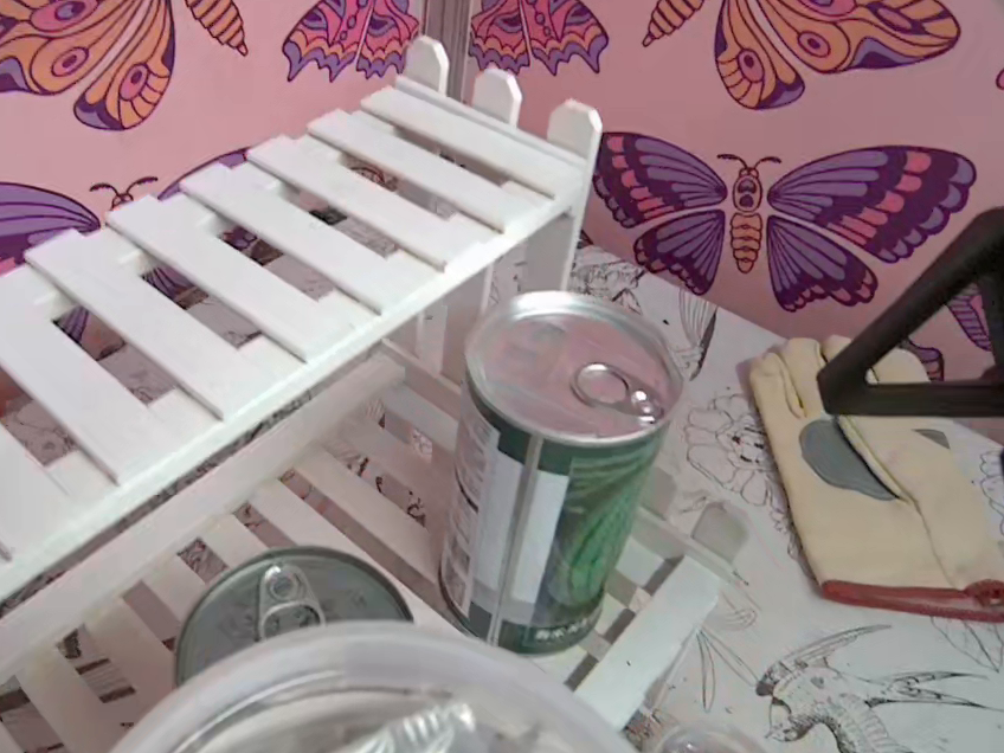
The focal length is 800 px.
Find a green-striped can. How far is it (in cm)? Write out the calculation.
Position in the image: (568, 369)
Edge pixels: (460, 441), (636, 503)
Size in the image = √((636 − 460)² + (503 − 441)²) = 187 px
True size ≈ 6.3 cm
Distance from the camera = focal length × true size / size in the image = 800 × 6.3 / 187 = 27.0 cm
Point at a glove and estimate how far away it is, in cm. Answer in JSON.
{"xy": [892, 522], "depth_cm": 54.2}
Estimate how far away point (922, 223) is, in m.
0.62
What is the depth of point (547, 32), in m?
0.75
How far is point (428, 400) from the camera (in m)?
0.42
